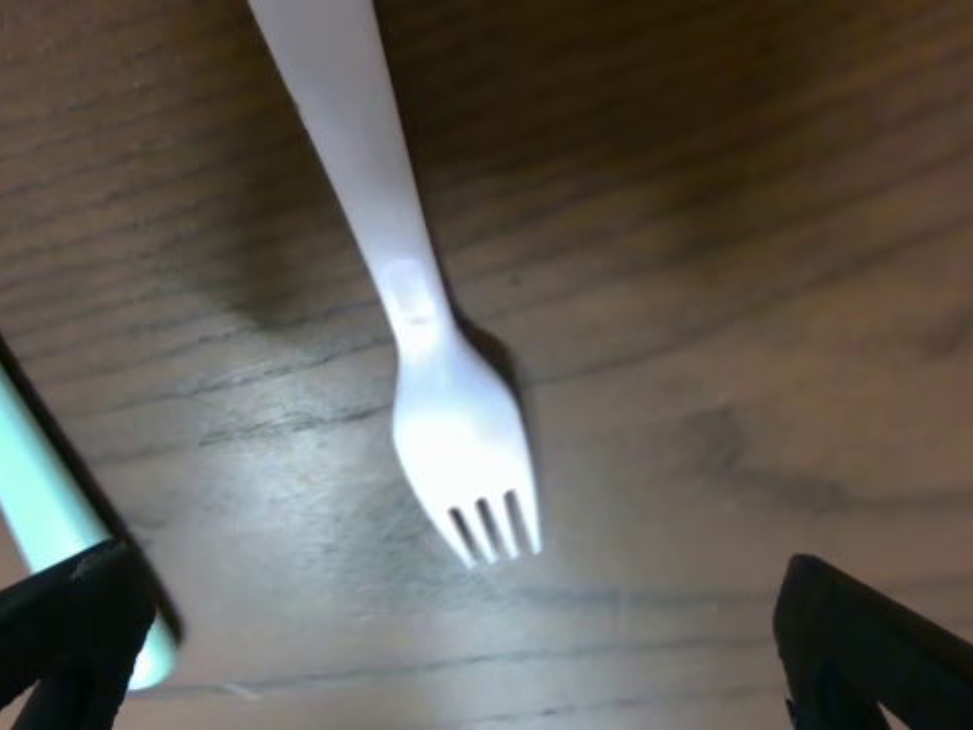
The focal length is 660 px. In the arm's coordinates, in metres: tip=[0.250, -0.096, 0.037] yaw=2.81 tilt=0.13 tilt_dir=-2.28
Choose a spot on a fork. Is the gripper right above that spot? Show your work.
Fork: at (461, 432)
Going straight down, the gripper lands at: (442, 468)
Gap right in the image ≈ 0.004 m
Gap up in the image ≈ 0.008 m
Image right, in the arm's axes = (cos(yaw), sin(yaw)) = (cos(2.81), sin(2.81)) = (-0.946, 0.326)
Image up, in the arm's axes = (-sin(yaw), cos(yaw)) = (-0.326, -0.946)
Move = gap right · image right + gap up · image up = 0.004 · (-0.946, 0.326) + 0.008 · (-0.326, -0.946) = (-0.006, -0.006) m
Goal = tip + move = (0.250, -0.096) + (-0.006, -0.006) = (0.244, -0.102) m
Length of the move = √((-0.006)² + (-0.006)²) = 0.008 m
Lined up (within 0.02 m)? 0.008 < 0.02, so yes
